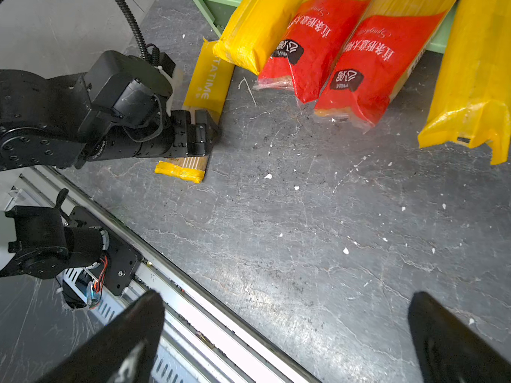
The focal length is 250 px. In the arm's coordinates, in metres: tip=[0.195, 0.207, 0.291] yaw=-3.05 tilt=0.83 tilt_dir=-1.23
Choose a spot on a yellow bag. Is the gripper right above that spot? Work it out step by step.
Yellow bag: at (506, 10)
Where the gripper would land: (342, 266)
Error right in the image ≈ 0.166 m
Error up in the image ≈ 0.208 m
Image right, in the arm's axes = (cos(yaw), sin(yaw)) = (cos(-3.05), sin(-3.05)) = (-0.996, -0.091)
Image up, in the arm's axes = (-sin(yaw), cos(yaw)) = (0.091, -0.996)
Move = error right × image right + error up × image up = 0.166 × (-0.996, -0.091) + 0.208 × (0.091, -0.996) = (-0.146, -0.222) m
Goal = tip + move = (0.195, 0.207) + (-0.146, -0.222) = (0.049, -0.015) m
Distance to move = √((-0.146)² + (-0.222)²) = 0.266 m
Lined up (within 0.02 m)? 0.266 ≥ 0.02, so no
